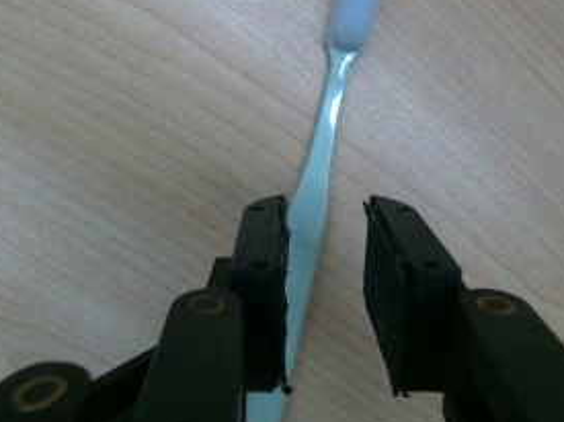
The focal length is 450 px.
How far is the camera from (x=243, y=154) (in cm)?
14.0

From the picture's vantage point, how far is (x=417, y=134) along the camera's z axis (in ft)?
0.46

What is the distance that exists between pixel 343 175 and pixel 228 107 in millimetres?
42

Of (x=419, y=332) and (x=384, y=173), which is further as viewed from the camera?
(x=384, y=173)

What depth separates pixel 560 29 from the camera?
0.443 feet

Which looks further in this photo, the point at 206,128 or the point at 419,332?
the point at 206,128

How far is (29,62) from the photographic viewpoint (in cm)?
13.3

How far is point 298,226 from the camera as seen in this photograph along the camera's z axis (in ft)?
0.47

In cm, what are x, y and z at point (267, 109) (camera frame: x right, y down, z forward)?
(-0.4, -3.1, 13.8)

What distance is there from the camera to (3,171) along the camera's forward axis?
13.9 cm

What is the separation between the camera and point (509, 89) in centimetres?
13.8

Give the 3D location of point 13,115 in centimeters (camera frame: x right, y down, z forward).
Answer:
(-8.2, -2.9, 13.6)

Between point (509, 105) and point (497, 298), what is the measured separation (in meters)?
0.09

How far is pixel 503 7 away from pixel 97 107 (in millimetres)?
128

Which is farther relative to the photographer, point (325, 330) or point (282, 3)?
point (325, 330)

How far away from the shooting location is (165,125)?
0.452ft

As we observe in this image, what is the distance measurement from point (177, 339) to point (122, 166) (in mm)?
91
